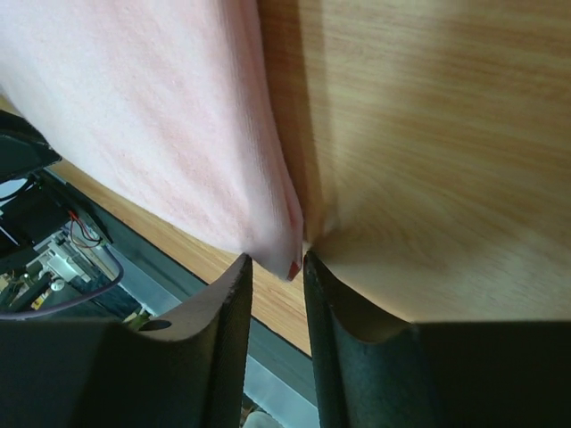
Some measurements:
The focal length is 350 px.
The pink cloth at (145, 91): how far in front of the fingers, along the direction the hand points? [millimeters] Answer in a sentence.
To be level with the pink cloth at (145, 91), the gripper must still advance 17 mm.
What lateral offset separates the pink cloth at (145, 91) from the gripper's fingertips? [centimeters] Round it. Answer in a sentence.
The arm's lateral step to align the jaws with the pink cloth at (145, 91) is 4 cm to the left.
